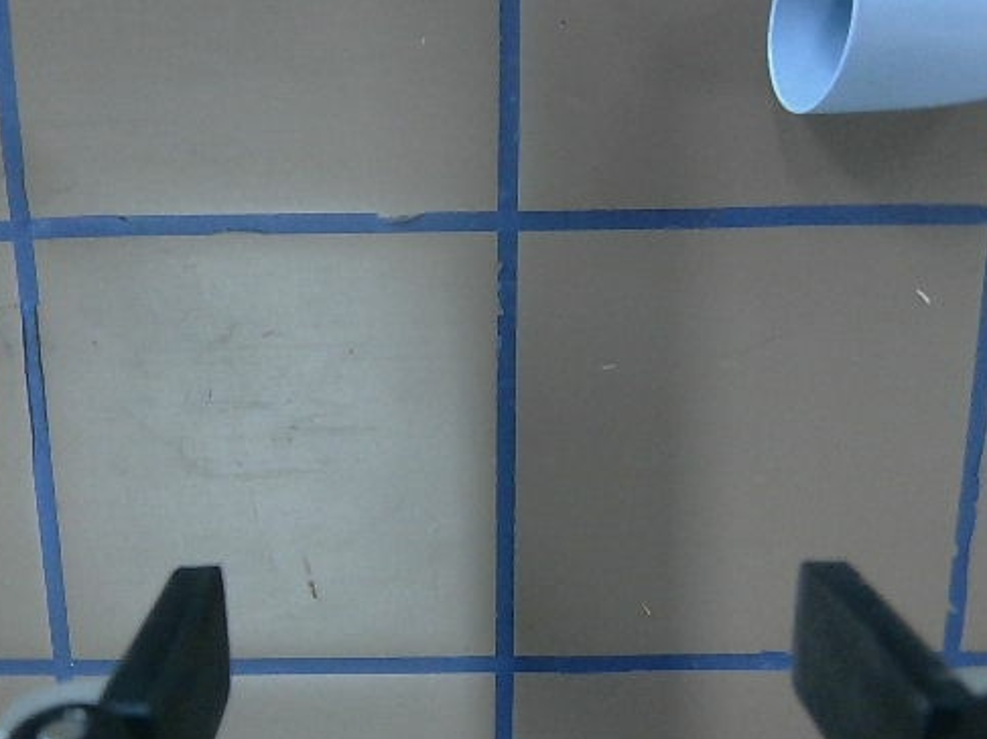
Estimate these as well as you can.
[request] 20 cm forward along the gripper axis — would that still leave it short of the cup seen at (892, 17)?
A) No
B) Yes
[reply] B)
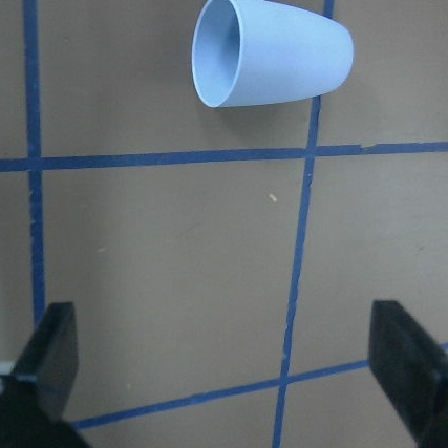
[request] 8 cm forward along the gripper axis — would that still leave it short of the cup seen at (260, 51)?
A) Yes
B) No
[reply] A)
